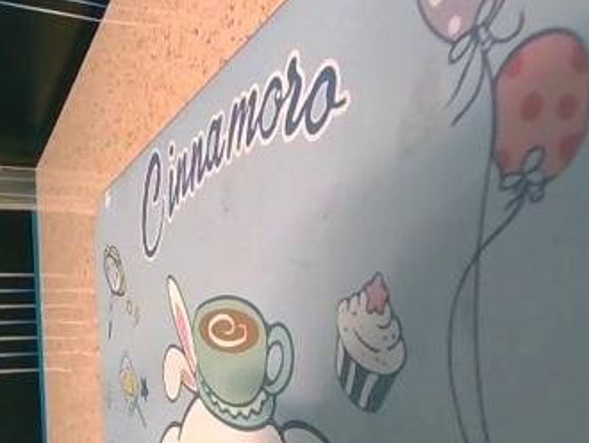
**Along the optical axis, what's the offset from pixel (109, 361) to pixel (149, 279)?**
-2.4 cm.

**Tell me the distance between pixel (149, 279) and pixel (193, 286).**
2.6 cm.

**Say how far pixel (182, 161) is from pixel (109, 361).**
6.9 cm.

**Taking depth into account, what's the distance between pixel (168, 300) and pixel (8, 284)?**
68.6 cm.

